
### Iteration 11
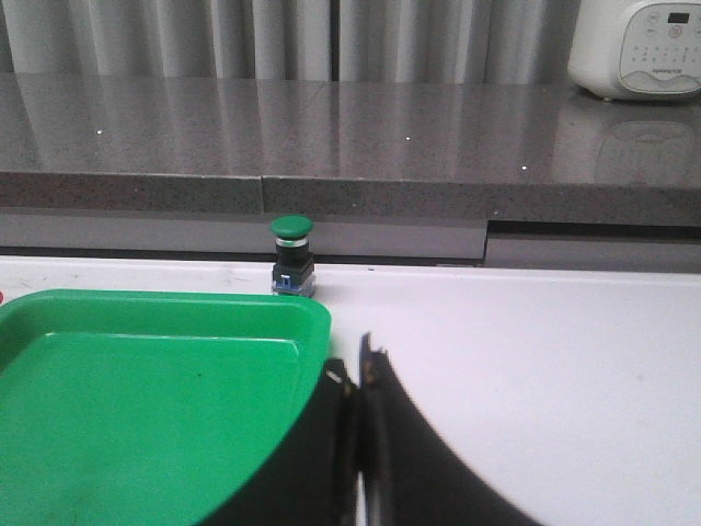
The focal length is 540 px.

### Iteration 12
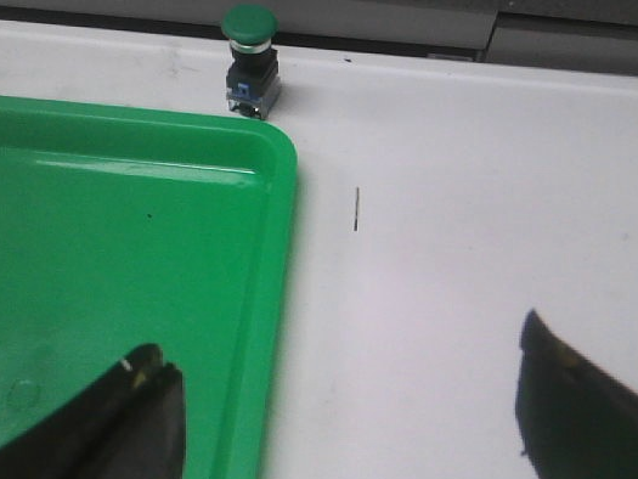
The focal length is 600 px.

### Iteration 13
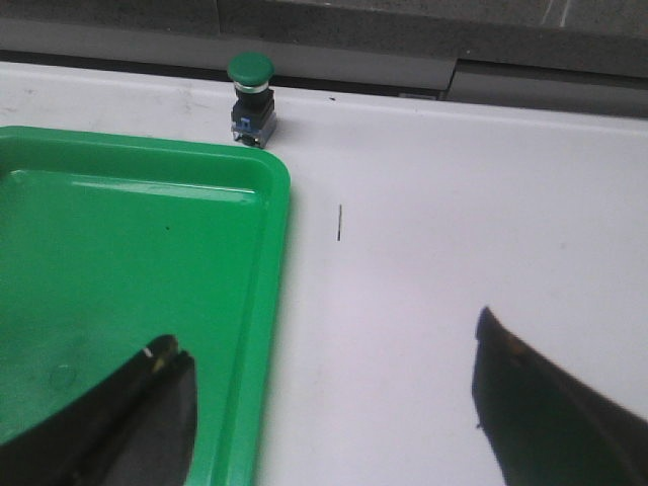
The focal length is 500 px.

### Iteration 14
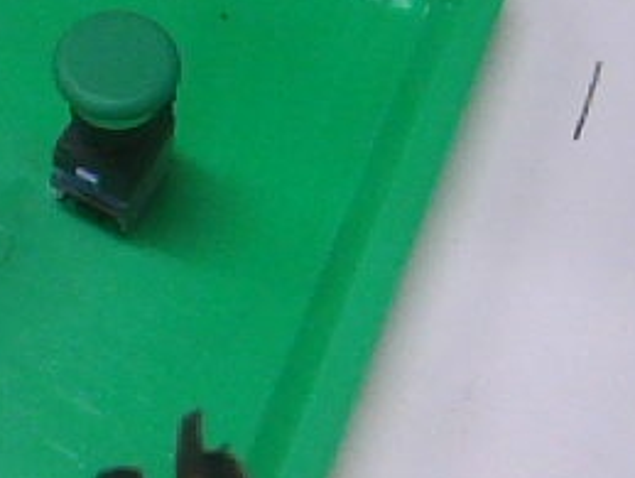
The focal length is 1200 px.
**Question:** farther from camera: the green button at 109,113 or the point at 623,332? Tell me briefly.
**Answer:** The point at 623,332 is more distant.

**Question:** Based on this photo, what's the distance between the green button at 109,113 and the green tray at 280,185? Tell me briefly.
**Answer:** About 3.8in, straight-line.

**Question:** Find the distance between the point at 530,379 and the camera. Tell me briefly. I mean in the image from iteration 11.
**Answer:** Maybe 15.7in.

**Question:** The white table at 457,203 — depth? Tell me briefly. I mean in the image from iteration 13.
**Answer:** Roughly 17.1in from the viewpoint.

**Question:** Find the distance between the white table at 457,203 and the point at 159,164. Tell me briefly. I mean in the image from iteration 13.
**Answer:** Straight line: 10.0in.

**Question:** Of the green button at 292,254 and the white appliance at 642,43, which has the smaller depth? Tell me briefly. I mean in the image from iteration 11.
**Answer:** The green button is nearer the lens.

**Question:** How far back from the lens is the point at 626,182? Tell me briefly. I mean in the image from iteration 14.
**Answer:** It's 17.7in away.

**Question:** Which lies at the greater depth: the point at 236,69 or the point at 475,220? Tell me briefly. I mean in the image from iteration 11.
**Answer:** It's the point at 236,69.

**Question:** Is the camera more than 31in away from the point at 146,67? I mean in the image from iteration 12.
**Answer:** no

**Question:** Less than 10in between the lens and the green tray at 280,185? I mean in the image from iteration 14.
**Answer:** no

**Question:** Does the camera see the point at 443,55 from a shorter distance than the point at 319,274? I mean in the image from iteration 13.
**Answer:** no

